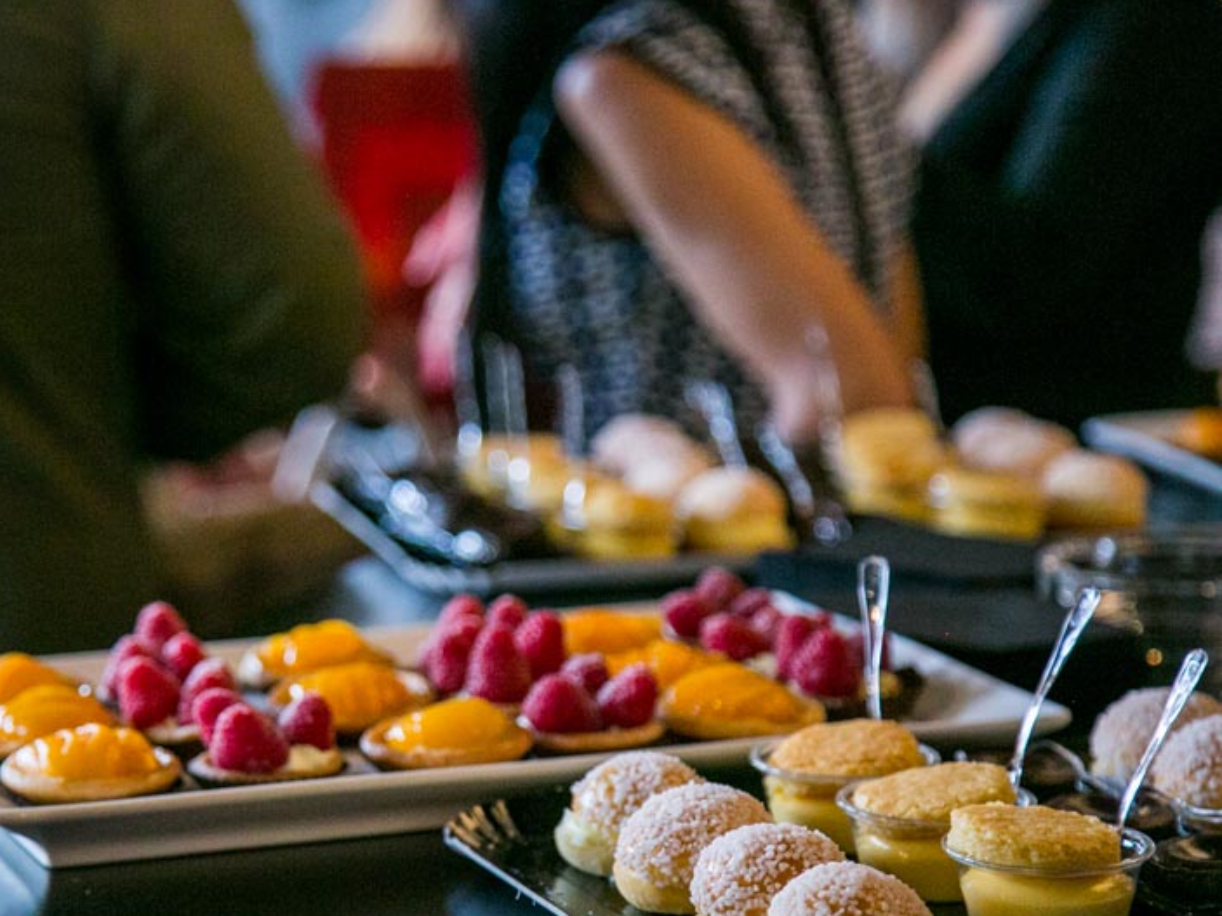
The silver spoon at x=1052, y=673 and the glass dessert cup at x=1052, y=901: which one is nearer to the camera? The glass dessert cup
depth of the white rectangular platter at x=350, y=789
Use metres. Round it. Around 1.11 m
